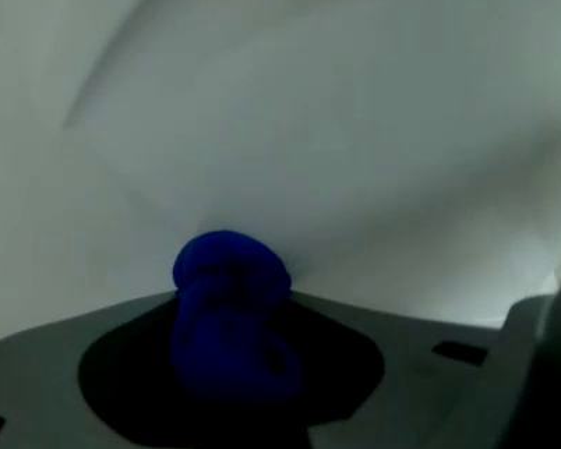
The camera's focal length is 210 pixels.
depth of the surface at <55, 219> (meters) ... 0.073
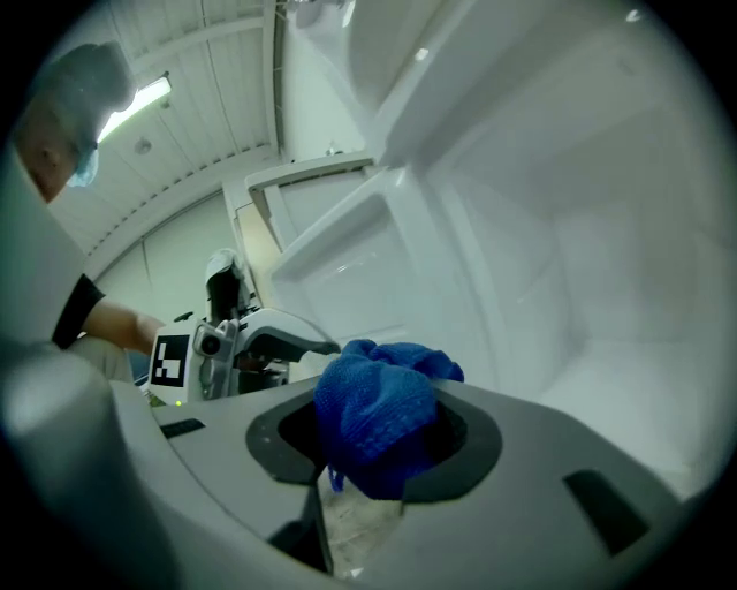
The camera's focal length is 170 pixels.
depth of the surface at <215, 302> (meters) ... 1.168
